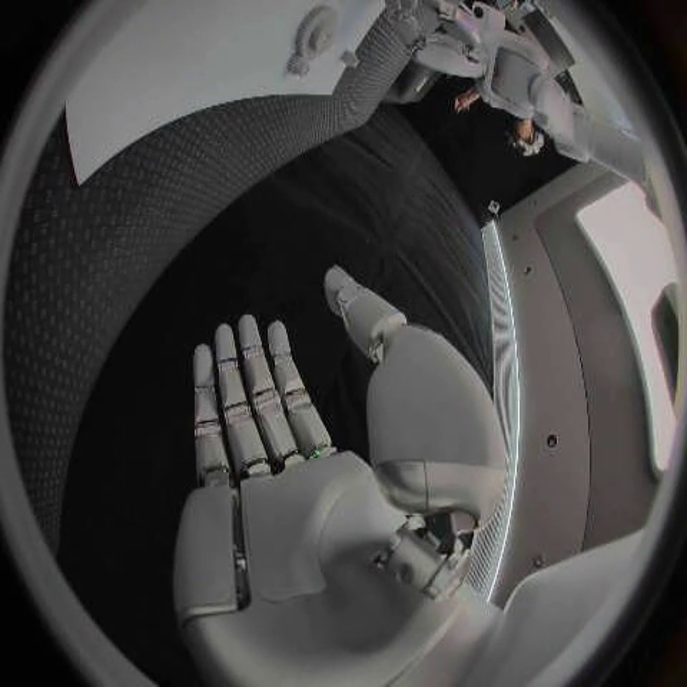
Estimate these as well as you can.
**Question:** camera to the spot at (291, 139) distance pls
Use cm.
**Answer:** 27.1 cm

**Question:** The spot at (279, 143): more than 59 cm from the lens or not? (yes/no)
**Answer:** no

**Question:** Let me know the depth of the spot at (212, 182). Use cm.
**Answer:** 17.8 cm

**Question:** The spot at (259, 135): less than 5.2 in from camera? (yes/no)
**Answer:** no

